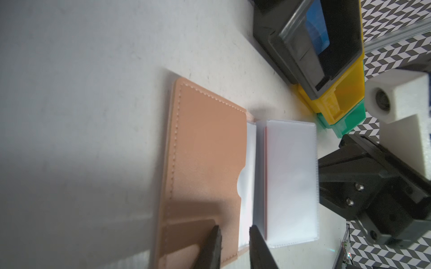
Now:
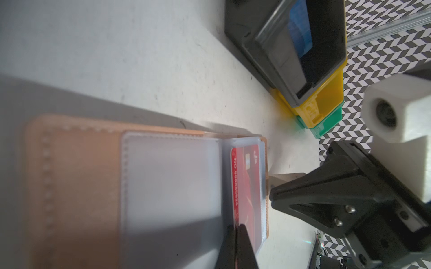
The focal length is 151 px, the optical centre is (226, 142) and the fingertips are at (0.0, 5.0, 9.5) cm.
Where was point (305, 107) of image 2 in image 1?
[324, 100]
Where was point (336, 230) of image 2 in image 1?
[348, 210]
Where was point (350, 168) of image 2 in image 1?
[359, 152]
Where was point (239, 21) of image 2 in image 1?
[264, 25]
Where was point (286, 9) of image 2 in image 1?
[304, 11]
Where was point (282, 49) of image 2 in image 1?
[301, 44]
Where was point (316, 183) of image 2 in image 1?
[329, 165]
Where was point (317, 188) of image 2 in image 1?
[329, 168]
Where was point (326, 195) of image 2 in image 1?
[336, 173]
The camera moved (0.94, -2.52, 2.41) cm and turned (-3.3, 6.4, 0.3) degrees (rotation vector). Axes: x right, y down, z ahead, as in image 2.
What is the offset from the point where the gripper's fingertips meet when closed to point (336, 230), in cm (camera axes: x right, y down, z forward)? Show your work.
Match in image 1: (348, 210)
Lens distortion: small
With the camera's turn undone = (348, 210) rotated by (3.3, -6.4, -0.3) degrees = (320, 195)
Parallax in y = 195 - 230 = -35 px
Pixels from centre = 195 - 142 = 53 px
Depth = (focal length * move down - pixels from centre * move ahead) / parallax = (151 * (-2.52) - 53 * 2.41) / (-35) = (-380.52 - 127.73) / (-35) = -508.25 / (-35) = 14.5 cm
Right of the camera ≈ 10.5 cm
Down from the camera ≈ 7.8 cm
Offset = (right, down, depth) - fingertips = (10.5, 7.8, 14.5) - (0.0, 5.0, 9.5) = (10.5, 2.8, 5.0) cm
Would closing now pinch that exact spot? no
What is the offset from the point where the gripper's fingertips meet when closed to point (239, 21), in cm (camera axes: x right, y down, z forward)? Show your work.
Match in image 1: (264, 25)
Lens distortion: small
With the camera's turn undone = (264, 25) rotated by (3.3, -6.4, -0.3) degrees = (247, 13)
Parallax in x = 247 - 239 = 8 px, too small to triangulate
Estimated depth ≈ 10.2 cm
Right of the camera ≈ 0.8 cm
Down from the camera ≈ -7.8 cm
Offset = (right, down, depth) - fingertips = (0.8, -7.8, 10.2) - (0.0, 5.0, 9.5) = (0.8, -12.8, 0.7) cm
Would closing now pinch that exact spot? no
